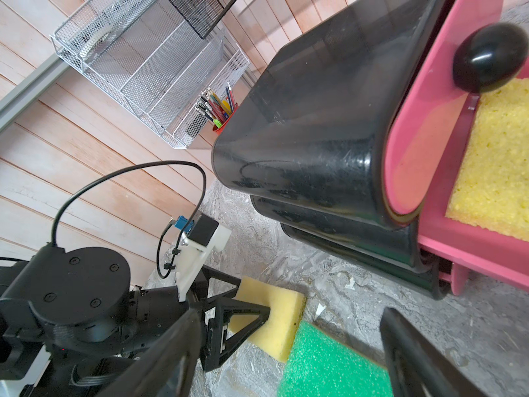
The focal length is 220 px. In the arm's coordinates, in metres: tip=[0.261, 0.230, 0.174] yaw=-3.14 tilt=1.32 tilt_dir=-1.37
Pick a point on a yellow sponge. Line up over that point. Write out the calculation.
Yellow sponge: at (273, 338)
Where the gripper would land: (412, 378)
Offset right in the picture ≈ -0.134 m
Offset up in the picture ≈ 0.042 m
Picture right, in the arm's axes = (cos(yaw), sin(yaw)) = (cos(-3.14), sin(-3.14)) = (-1.000, -0.002)
Picture up, in the arm's axes = (-sin(yaw), cos(yaw)) = (0.002, -1.000)
Move = offset right · picture right + offset up · picture up = -0.134 · (-1.000, -0.002) + 0.042 · (0.002, -1.000) = (0.134, -0.042) m
New position = tip + move = (0.261, 0.230) + (0.134, -0.042) = (0.395, 0.188) m
Length of the move = √(0.134² + (-0.042)²) = 0.140 m
Lined up already (within 0.02 m)? 0.140 ≥ 0.02, so no
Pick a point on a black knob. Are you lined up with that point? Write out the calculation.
Black knob: at (492, 54)
Where the gripper would land: (412, 378)
Offset right in the picture ≈ 0.121 m
Offset up in the picture ≈ 0.095 m
Picture right, in the arm's axes = (cos(yaw), sin(yaw)) = (cos(-3.14), sin(-3.14)) = (-1.000, -0.002)
Picture up, in the arm's axes = (-sin(yaw), cos(yaw)) = (0.002, -1.000)
Move = offset right · picture right + offset up · picture up = 0.121 · (-1.000, -0.002) + 0.095 · (0.002, -1.000) = (-0.121, -0.095) m
New position = tip + move = (0.261, 0.230) + (-0.121, -0.095) = (0.140, 0.135) m
Length of the move = √((-0.121)² + (-0.095)²) = 0.154 m
Lined up (within 0.02 m)? 0.154 ≥ 0.02, so no
